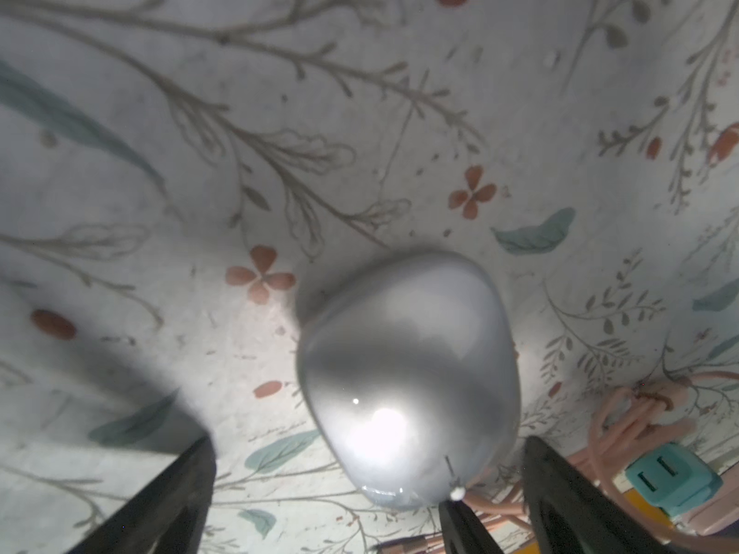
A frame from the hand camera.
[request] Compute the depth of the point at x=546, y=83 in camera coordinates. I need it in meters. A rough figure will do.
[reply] It's 0.07 m away.
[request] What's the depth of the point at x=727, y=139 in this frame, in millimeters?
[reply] Depth: 95 mm.
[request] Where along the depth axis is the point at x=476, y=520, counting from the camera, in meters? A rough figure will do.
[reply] Estimated at 0.14 m.
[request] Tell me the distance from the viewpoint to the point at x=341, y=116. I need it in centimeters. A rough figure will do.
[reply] 6 cm, roughly.
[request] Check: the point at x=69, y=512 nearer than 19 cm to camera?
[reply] yes
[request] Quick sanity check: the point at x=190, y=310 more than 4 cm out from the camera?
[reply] yes
